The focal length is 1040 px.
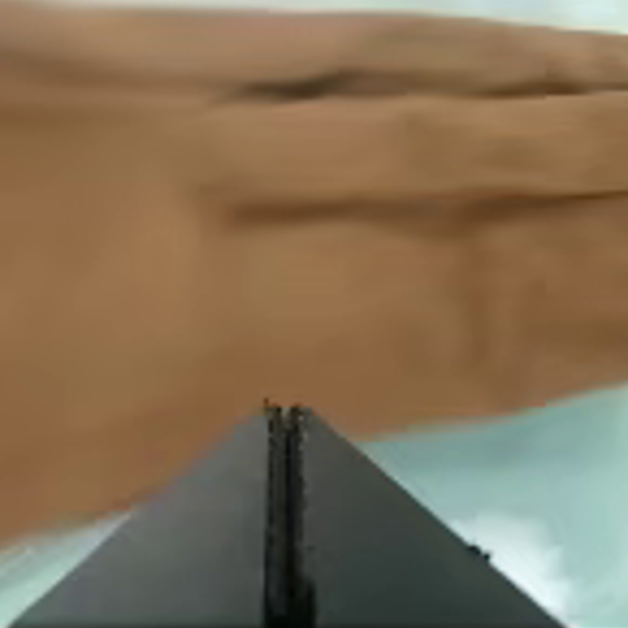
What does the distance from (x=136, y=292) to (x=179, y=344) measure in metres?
0.023

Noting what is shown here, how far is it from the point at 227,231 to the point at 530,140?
0.139m

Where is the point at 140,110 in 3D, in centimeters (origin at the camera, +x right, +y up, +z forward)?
(-5.8, 6.8, 34.6)

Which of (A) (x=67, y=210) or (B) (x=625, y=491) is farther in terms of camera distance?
(B) (x=625, y=491)

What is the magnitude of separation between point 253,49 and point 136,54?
4.8 cm

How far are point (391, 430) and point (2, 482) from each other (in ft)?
0.500

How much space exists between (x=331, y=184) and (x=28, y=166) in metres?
0.114

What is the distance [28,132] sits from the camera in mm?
322

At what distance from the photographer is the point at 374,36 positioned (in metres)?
0.401

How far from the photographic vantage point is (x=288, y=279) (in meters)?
0.372

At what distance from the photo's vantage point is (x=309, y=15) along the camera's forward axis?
0.388 m

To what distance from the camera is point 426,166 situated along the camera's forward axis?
40.4 centimetres

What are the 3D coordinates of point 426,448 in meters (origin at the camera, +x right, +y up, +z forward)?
(0.044, -0.052, 0.409)

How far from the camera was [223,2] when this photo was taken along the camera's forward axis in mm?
364

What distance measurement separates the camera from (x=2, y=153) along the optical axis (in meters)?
0.317

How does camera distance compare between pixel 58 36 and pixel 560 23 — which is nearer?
pixel 58 36

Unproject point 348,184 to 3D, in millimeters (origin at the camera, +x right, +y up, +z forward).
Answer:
(13, 49, 388)

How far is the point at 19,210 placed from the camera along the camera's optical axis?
0.318m

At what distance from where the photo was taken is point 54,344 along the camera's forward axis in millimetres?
318

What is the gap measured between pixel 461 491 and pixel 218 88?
0.185 meters
